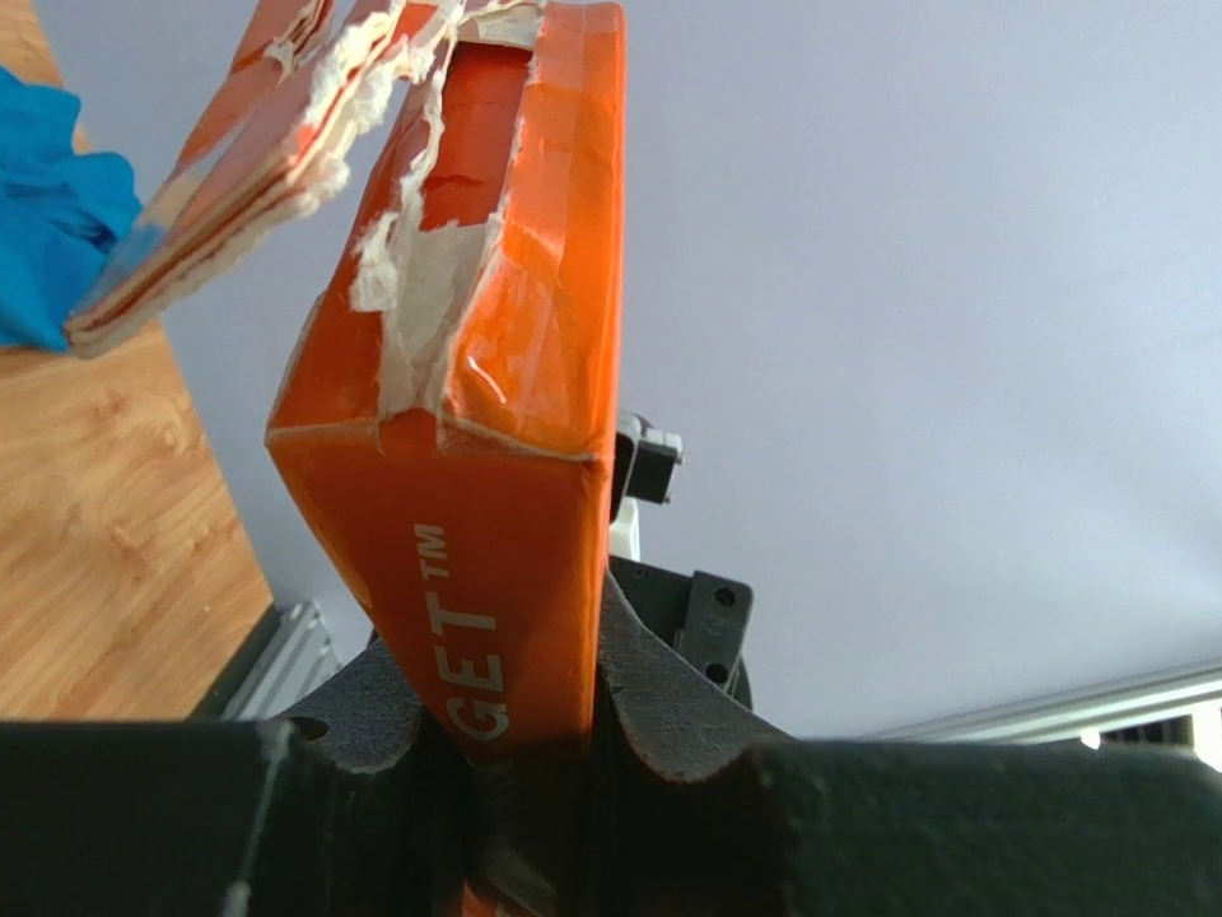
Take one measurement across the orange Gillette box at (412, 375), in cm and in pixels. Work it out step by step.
Physical span: about 2.4 cm
Endpoints: (288, 369), (616, 387)
Apparent span = sqrt((616 - 288)^2 + (387 - 369)^2) = 328 px
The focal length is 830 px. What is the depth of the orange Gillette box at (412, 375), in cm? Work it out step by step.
Depth = focal length * physical span / apparent span = 830 * 2.4 / 328 = 6.1 cm
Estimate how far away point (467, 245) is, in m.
0.068
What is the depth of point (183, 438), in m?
0.637
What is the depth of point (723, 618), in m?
0.281
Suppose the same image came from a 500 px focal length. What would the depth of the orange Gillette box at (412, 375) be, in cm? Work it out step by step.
Depth = focal length * physical span / apparent span = 500 * 2.4 / 328 = 3.7 cm
